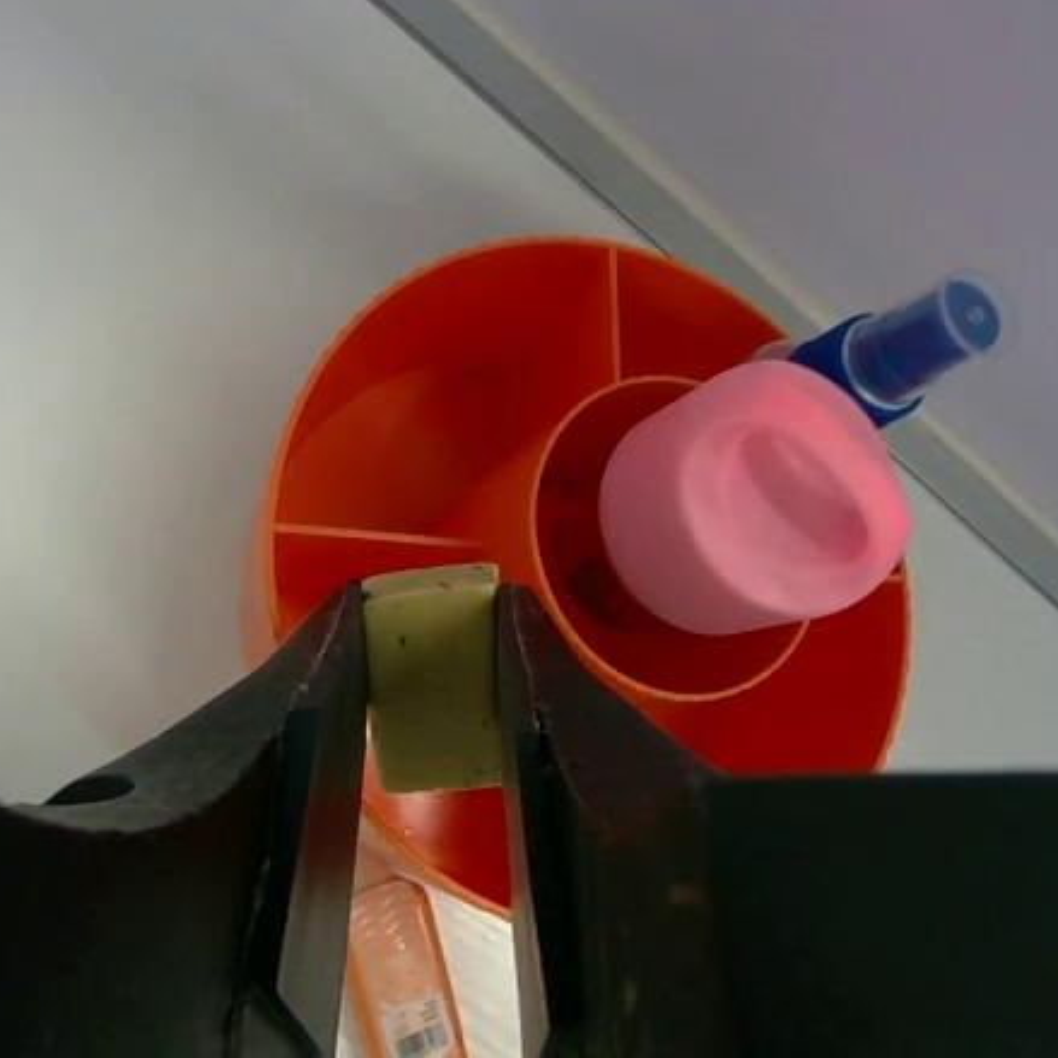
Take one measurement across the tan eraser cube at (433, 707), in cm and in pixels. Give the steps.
True size ~ 3.4 cm
Endpoints: (432, 570), (435, 794)
Size in pixels = sqrt((435 - 432)**2 + (794 - 570)**2) = 224 px
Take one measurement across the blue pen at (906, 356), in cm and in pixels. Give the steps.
True size ~ 1.7 cm
Endpoints: (884, 311), (925, 393)
Size in pixels = sqrt((925 - 884)**2 + (393 - 311)**2) = 92 px
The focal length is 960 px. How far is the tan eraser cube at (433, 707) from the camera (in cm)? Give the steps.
Depth = focal length * true size / size in pixels = 960 * 3.4 / 224 = 14.6 cm
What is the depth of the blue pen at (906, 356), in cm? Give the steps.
Depth = focal length * true size / size in pixels = 960 * 1.7 / 92 = 17.7 cm
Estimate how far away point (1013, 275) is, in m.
0.31
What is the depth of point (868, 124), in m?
0.30
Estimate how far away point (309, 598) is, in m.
0.18
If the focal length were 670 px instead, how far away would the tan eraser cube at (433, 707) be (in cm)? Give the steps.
Depth = focal length * true size / size in pixels = 670 * 3.4 / 224 = 10.2 cm
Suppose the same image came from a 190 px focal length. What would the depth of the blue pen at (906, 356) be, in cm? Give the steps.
Depth = focal length * true size / size in pixels = 190 * 1.7 / 92 = 3.5 cm
